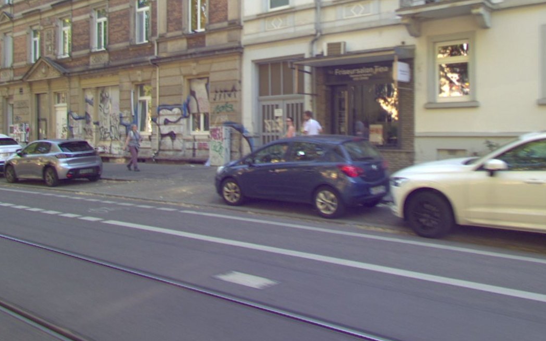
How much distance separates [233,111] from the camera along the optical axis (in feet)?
63.0

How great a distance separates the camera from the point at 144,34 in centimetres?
2278

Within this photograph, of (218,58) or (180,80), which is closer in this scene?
(218,58)

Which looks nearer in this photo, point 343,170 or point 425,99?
point 343,170

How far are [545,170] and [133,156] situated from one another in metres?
14.7

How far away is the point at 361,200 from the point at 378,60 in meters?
7.39

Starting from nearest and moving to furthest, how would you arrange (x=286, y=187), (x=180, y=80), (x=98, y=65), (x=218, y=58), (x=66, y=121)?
(x=286, y=187)
(x=218, y=58)
(x=180, y=80)
(x=98, y=65)
(x=66, y=121)

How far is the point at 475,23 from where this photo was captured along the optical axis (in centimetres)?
1407

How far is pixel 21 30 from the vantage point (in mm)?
28952

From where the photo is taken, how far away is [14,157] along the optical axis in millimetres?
17088

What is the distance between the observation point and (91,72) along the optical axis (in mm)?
24595

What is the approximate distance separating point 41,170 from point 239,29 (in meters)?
8.42

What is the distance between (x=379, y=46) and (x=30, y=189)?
11.7 meters

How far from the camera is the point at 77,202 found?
41.0ft

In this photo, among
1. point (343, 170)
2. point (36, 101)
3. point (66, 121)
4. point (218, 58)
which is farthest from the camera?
point (36, 101)

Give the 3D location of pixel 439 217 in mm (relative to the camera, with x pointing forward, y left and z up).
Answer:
(8132, -2520, -679)

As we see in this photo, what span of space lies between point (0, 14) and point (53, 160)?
1996 centimetres

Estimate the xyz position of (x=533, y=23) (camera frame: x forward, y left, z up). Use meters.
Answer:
(13.24, -6.58, 3.63)

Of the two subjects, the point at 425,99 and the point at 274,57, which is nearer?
the point at 425,99

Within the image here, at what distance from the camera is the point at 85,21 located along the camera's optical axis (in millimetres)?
25214

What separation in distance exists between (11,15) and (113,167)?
14.2 meters

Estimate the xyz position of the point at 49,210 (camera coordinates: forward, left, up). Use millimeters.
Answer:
(11023, 4759, -822)

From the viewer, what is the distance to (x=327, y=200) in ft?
32.1
